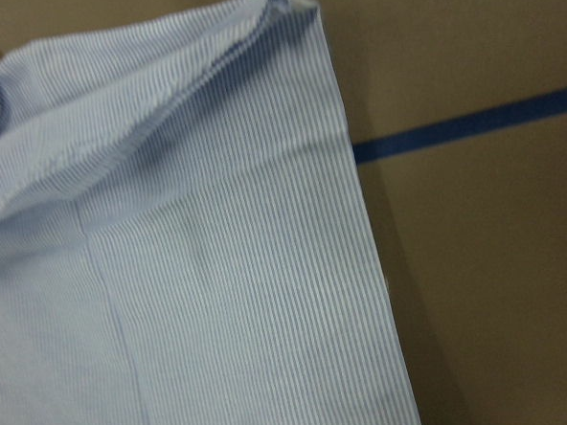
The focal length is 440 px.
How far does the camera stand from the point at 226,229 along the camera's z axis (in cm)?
23.2

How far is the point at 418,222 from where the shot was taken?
0.212 m

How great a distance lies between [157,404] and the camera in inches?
10.50

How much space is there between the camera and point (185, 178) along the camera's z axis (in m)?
0.236

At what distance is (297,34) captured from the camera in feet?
0.677

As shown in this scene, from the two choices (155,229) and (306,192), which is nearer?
(306,192)

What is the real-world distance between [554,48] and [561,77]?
0.48 inches

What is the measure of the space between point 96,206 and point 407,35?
0.629ft

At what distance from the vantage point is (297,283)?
0.224 metres

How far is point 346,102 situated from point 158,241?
12.7 cm

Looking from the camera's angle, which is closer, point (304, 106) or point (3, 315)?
point (304, 106)

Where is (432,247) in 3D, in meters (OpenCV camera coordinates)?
(0.071, 0.017, 0.212)

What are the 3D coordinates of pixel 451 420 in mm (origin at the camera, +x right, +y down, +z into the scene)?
(83, 103, 220)

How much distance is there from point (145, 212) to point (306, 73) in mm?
117

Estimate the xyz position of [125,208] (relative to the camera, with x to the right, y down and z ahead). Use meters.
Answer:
(-0.090, -0.002, 0.252)

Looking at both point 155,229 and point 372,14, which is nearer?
point 372,14

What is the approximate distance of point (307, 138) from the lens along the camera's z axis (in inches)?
8.35

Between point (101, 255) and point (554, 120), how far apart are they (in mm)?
246

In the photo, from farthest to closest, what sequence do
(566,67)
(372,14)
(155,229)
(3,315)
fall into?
1. (3,315)
2. (155,229)
3. (372,14)
4. (566,67)

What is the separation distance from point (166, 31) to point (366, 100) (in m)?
0.107

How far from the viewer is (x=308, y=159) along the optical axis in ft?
0.701

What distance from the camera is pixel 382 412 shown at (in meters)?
0.223

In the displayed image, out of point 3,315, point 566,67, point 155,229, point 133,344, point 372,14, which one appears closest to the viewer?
point 566,67
